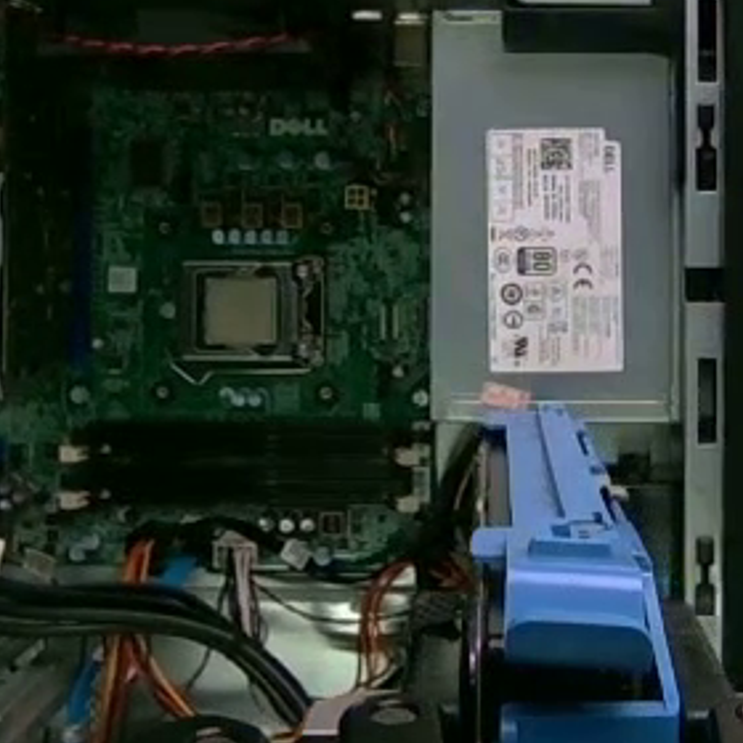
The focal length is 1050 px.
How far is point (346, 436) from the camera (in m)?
0.47
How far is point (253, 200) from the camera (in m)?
0.48
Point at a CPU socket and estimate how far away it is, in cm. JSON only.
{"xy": [248, 311], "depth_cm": 47.2}
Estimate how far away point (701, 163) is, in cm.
32.4
